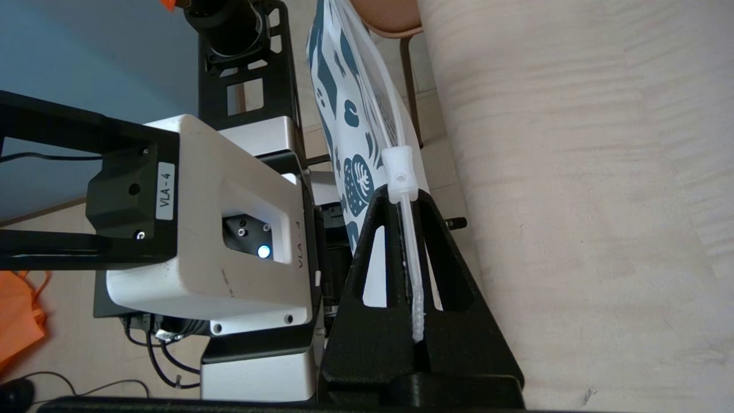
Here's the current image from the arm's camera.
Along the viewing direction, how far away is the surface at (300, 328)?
46.3 cm
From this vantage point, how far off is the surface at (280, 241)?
45.7 cm
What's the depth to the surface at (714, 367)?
20.2 cm
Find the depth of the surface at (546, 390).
22.3 cm
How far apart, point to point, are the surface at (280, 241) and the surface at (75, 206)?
155.7 cm
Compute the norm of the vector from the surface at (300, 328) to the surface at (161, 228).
26.6 cm
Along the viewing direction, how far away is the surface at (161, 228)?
24.2 cm
